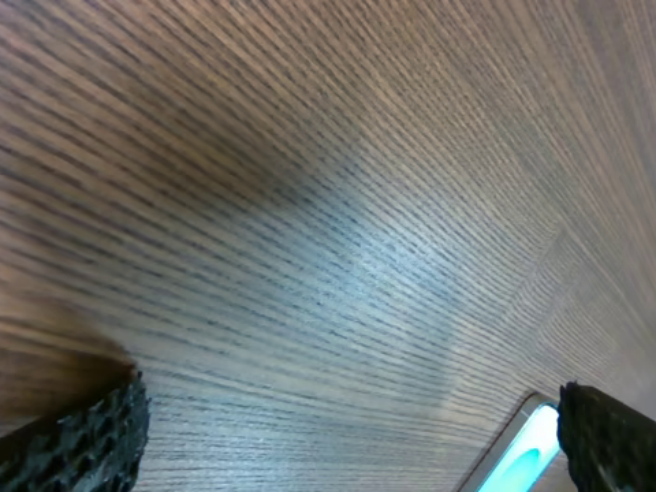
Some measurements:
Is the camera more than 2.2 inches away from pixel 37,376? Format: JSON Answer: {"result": true}
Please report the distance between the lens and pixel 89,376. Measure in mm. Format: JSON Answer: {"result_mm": 94}
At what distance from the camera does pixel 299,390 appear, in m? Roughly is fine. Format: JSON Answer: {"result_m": 0.13}
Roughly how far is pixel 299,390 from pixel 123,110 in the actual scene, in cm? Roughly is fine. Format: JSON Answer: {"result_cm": 9}
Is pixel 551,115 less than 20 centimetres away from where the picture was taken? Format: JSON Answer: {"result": true}
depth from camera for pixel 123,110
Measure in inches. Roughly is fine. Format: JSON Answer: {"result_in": 3}
